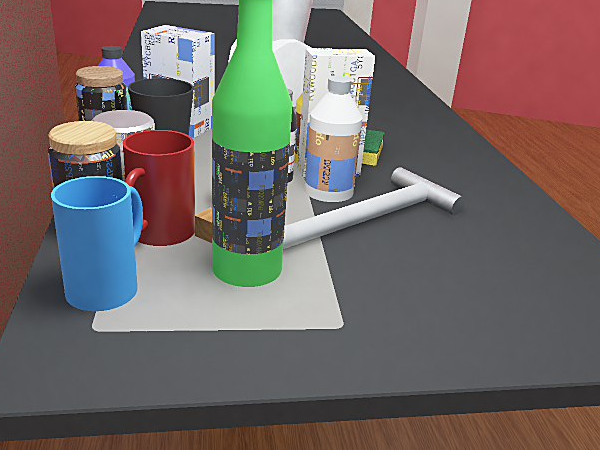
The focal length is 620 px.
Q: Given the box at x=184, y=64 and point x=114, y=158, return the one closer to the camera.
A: point x=114, y=158
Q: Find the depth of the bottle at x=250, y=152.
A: 56.9 centimeters
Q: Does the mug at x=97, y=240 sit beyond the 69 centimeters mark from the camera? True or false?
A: false
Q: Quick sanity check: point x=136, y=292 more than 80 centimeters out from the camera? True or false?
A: false
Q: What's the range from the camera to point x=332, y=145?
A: 79.1 centimeters
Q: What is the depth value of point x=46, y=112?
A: 199.9 centimeters
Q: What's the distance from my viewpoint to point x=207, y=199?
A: 81.1 centimeters
